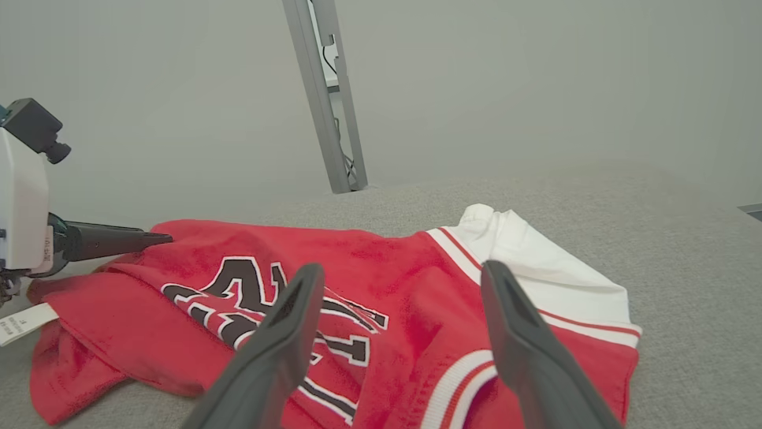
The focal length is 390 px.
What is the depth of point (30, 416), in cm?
20.2
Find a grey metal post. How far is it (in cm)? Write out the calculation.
Position in the image: (318, 83)
Edges: (297, 60), (344, 51)
Apparent size = √((344 − 297)² + (60 − 51)²) = 48 px
True size ≈ 7.4 cm
Distance = focal length × true size / apparent size = 390 × 7.4 / 48 = 60.1 cm
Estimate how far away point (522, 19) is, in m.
0.594
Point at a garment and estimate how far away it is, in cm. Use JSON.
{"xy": [114, 335], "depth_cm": 22.4}
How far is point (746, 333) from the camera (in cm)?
20.2
